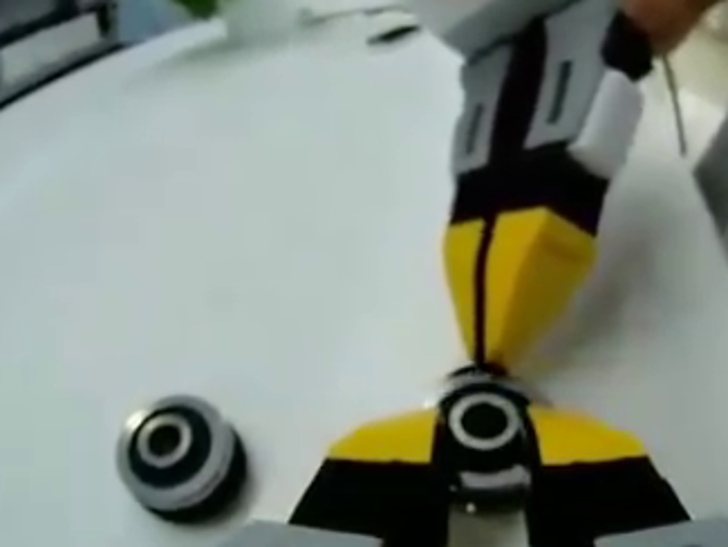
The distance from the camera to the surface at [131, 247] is 267 millimetres.
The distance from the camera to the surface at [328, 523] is 78 millimetres.
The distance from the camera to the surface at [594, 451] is 84 millimetres.
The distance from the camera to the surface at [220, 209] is 288 millimetres.
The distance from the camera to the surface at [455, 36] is 175 millimetres.
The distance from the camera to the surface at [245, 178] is 318 millimetres.
